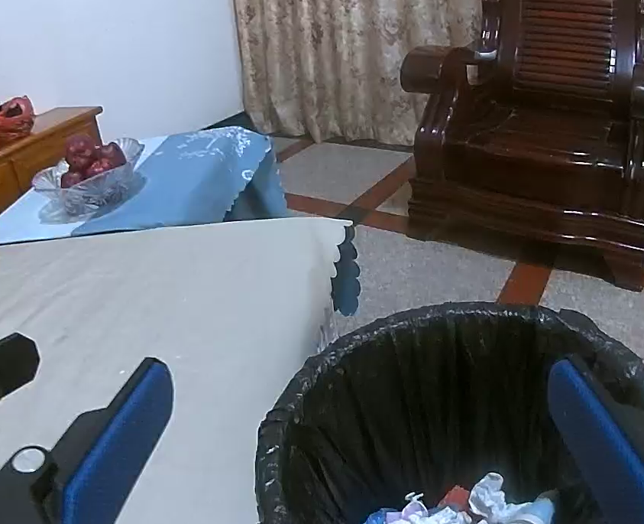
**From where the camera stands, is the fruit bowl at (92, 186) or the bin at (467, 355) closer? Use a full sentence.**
Comparing the fruit bowl at (92, 186) and the bin at (467, 355), the smaller distance from the camera belongs to the bin.

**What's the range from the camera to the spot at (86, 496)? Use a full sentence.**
From where the picture was taken, the spot at (86, 496) is about 0.074 metres away.

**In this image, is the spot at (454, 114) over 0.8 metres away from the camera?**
yep

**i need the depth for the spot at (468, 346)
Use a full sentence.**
The camera sees the spot at (468, 346) at a depth of 0.455 metres.

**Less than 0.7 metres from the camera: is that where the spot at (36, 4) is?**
nope

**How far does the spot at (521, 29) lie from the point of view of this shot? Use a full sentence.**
The spot at (521, 29) is at a depth of 1.546 metres.

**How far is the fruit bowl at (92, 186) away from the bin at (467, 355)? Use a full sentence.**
A string stretched from the fruit bowl at (92, 186) to the bin at (467, 355) would measure 0.746 metres.

